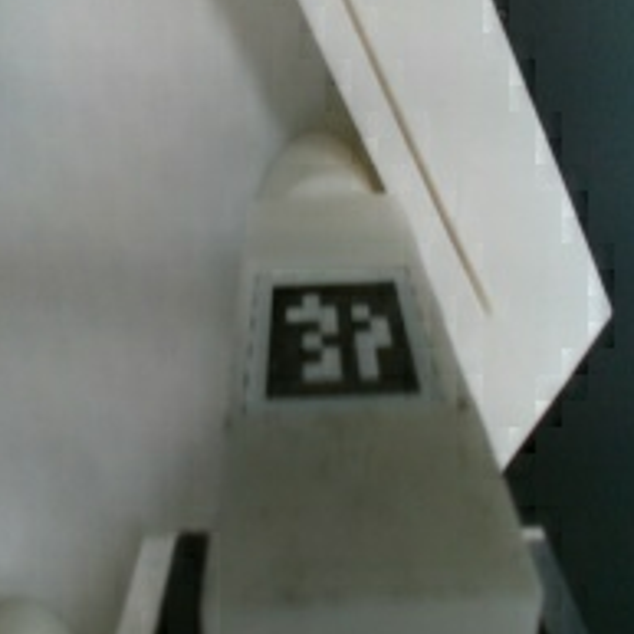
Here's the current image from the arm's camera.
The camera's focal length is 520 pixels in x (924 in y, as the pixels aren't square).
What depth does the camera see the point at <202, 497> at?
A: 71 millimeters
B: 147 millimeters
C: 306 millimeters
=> B
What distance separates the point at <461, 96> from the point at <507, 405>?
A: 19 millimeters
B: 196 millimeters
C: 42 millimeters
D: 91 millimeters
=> C
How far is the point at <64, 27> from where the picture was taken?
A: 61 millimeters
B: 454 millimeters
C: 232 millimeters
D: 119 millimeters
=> D
